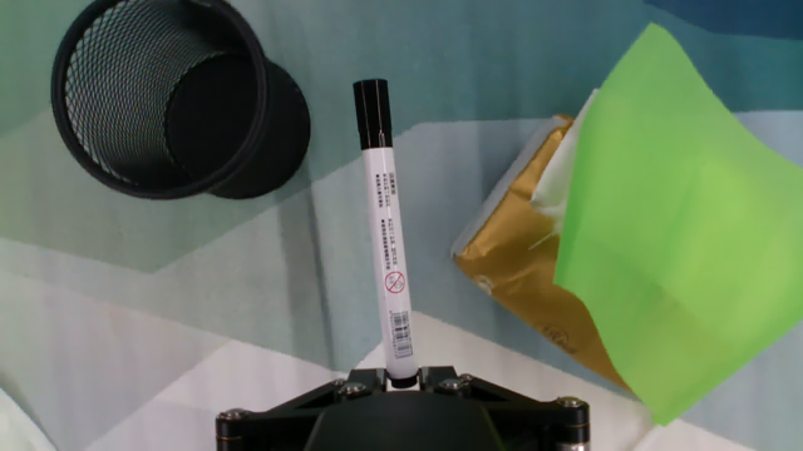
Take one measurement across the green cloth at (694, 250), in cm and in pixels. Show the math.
True size ≈ 13.7 cm
Edges: (587, 113), (768, 345)
Size in the image = √((768 − 587)² + (345 − 113)²) = 294 px
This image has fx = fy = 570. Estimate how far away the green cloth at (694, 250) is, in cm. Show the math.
Distance = focal length × true size ÷ size in the image = 570 × 13.7 ÷ 294 = 26.6 cm
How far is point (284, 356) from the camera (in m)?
0.33
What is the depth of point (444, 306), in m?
0.33
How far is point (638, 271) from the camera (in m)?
0.25
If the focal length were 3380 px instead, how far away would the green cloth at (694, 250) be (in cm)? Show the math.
Distance = focal length × true size ÷ size in the image = 3380 × 13.7 ÷ 294 = 157.5 cm
